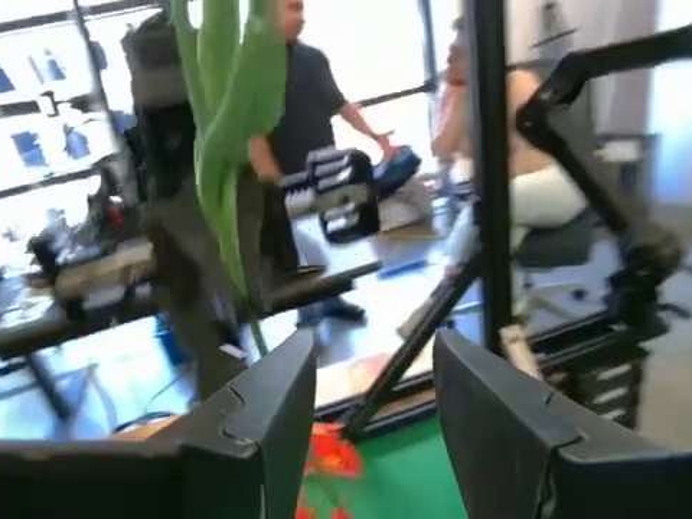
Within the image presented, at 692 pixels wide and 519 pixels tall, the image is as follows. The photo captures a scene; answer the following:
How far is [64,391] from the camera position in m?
2.19

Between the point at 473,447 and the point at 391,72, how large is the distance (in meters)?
3.40

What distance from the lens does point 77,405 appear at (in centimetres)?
207.9

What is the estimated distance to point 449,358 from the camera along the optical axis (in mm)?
93

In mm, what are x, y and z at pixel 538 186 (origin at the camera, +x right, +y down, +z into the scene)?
(634, -240, 1553)

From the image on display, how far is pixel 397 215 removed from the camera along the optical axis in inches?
124.17

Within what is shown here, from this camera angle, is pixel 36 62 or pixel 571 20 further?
pixel 571 20

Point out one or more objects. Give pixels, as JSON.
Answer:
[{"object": "thin stalk", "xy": [255, 332]}, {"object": "green leaf", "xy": [229, 137]}]

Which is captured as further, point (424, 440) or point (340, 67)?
point (340, 67)

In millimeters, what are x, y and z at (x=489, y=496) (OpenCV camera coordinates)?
(24, 39, 77)

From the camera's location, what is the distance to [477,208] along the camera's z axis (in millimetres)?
530

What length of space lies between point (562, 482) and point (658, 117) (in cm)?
344.5

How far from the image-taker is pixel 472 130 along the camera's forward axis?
19.86 inches

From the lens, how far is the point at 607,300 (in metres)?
0.73

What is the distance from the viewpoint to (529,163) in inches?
63.00

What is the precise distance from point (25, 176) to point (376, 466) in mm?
2842

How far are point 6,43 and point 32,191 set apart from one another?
78.7 cm

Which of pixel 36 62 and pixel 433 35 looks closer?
pixel 36 62
